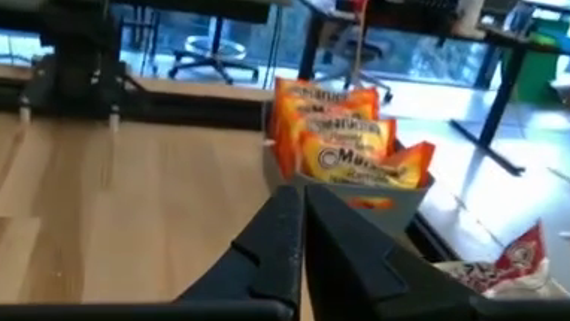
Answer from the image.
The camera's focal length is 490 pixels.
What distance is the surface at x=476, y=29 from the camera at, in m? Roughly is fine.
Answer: approximately 2.6 m
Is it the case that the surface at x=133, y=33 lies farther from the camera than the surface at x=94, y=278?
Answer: yes
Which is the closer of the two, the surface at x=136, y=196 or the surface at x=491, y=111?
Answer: the surface at x=136, y=196
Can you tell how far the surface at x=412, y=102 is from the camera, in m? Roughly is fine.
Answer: approximately 3.8 m
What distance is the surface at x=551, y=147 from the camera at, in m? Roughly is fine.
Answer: approximately 3.6 m
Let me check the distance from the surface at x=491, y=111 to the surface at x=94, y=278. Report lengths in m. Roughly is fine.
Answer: approximately 3.3 m
